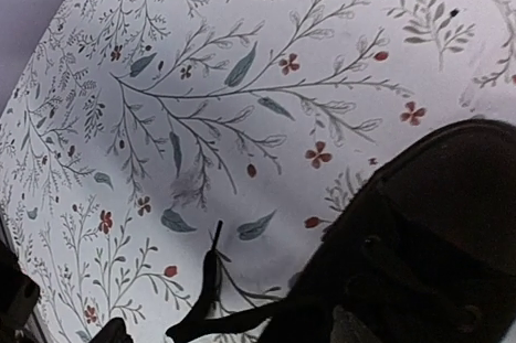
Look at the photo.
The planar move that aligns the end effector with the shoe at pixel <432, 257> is 6.9 cm to the right and 0.4 cm up.
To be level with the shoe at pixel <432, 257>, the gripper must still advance 2.2 cm.
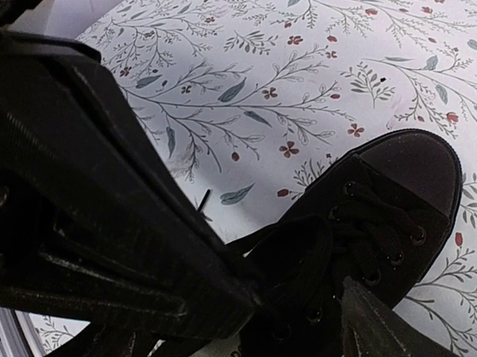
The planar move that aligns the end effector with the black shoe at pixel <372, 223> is 6.3 cm to the right and 0.2 cm up.
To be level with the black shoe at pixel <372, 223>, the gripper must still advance 3.9 cm.
